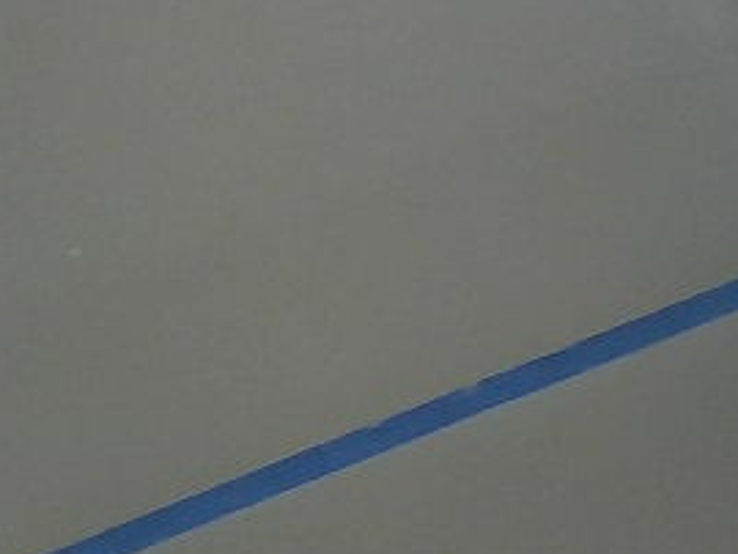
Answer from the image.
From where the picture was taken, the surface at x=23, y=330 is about 42 cm away.
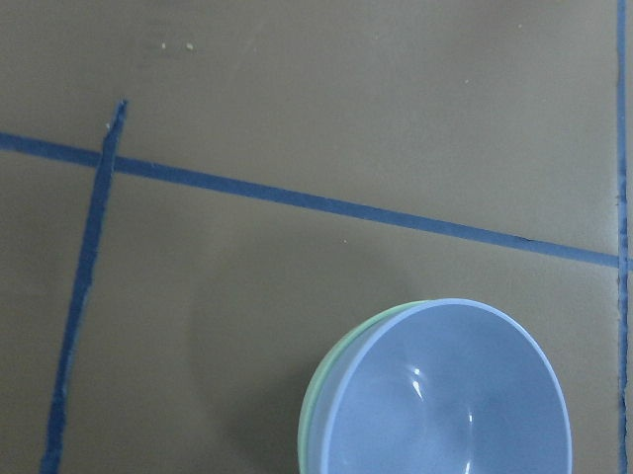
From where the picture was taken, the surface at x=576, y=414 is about 34 cm away.
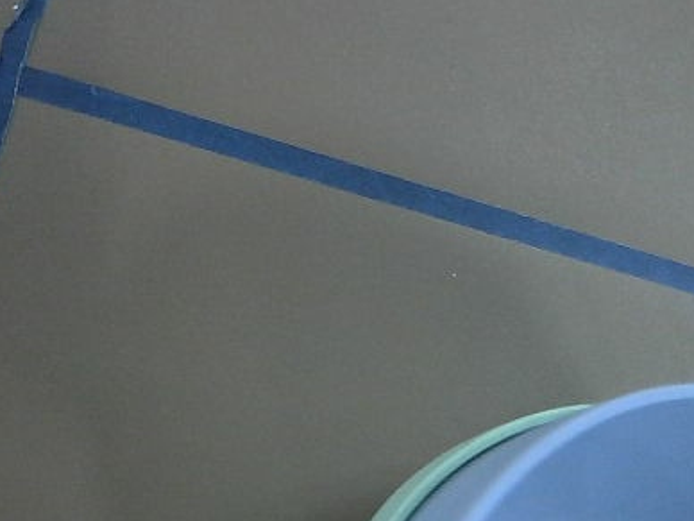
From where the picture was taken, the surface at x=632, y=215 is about 30 cm away.
